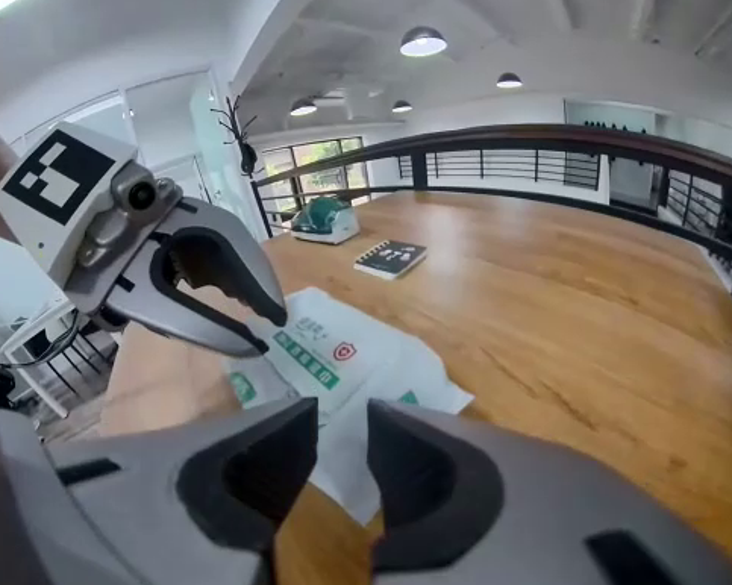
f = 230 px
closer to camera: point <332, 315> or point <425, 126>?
Point <332, 315>.

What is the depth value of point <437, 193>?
795 millimeters.

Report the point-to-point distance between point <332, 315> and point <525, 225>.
457 millimeters.

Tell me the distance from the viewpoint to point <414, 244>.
417 millimeters.

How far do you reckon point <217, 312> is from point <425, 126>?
7303 millimeters.

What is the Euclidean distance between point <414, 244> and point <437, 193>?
502 millimeters.

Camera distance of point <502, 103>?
4171 millimeters.

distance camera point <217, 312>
116 millimeters.

